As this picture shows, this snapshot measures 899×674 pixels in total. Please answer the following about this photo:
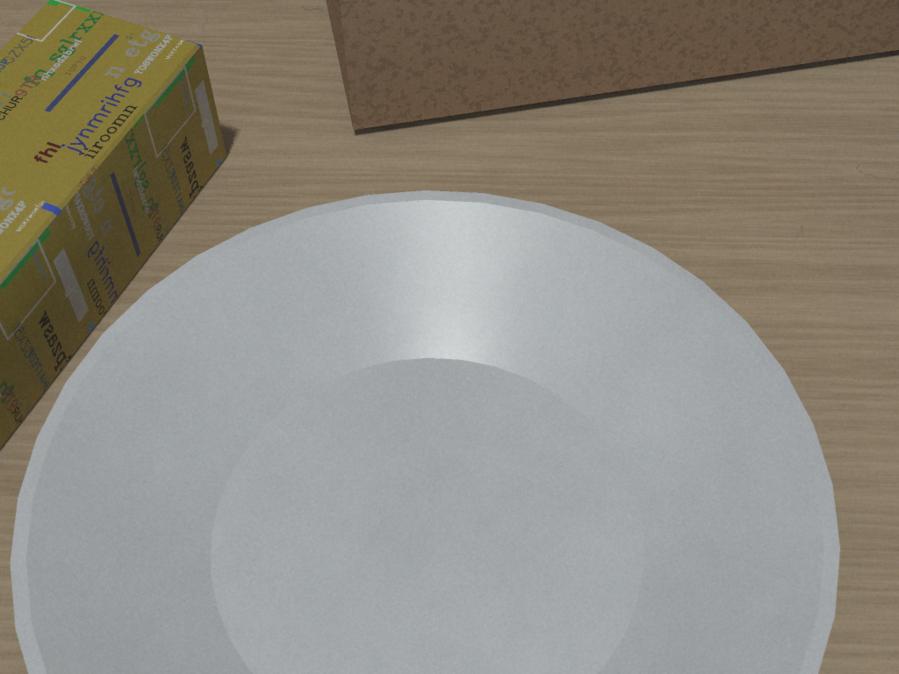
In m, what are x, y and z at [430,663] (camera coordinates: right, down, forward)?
(-0.004, 0.064, 0.246)

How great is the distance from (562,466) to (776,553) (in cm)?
5.0

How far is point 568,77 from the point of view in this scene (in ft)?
1.10

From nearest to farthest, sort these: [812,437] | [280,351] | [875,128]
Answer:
[812,437] < [280,351] < [875,128]

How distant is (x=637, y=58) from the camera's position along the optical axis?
1.096 feet

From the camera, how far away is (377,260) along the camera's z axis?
0.957 feet

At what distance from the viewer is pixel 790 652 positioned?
0.749ft

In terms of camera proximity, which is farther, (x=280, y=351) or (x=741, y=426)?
(x=280, y=351)

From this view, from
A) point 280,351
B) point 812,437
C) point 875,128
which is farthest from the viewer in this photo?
point 875,128

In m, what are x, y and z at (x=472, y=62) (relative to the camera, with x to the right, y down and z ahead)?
(0.006, -0.071, 0.324)

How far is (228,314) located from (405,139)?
0.269ft

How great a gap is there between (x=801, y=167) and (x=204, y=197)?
0.16 meters

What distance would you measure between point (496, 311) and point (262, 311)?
5.4cm

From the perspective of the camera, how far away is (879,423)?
0.28 m

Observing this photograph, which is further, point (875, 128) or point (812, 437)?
point (875, 128)

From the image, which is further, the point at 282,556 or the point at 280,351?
the point at 280,351

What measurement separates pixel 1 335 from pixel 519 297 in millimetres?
114

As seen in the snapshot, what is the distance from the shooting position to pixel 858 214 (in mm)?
319

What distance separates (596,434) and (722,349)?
33mm

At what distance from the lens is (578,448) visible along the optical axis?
27.4cm

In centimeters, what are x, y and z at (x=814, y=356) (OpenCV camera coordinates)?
(8.5, 0.5, 29.3)

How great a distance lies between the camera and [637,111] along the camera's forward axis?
1.121ft

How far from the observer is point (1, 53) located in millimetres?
300
